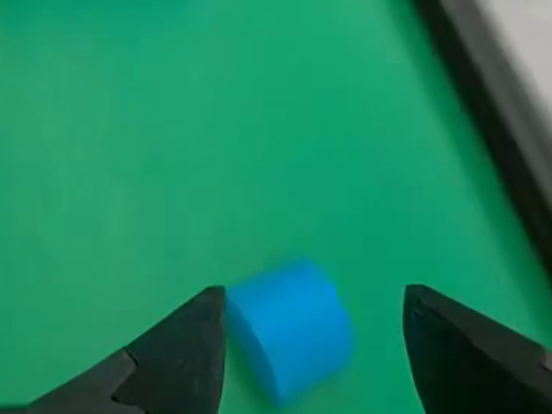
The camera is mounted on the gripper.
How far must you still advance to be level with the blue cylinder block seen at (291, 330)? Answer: ~31 millimeters.
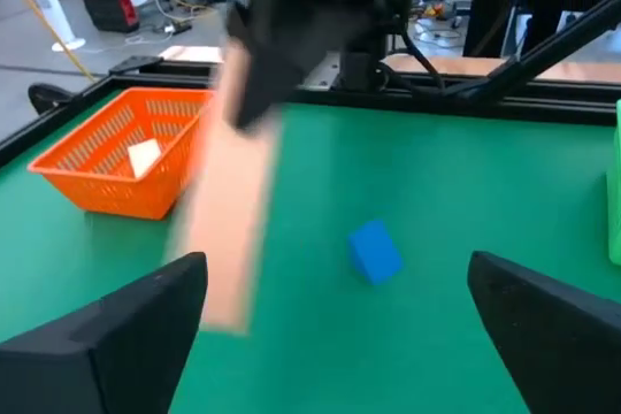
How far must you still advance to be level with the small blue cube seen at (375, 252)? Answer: ~140 millimeters.
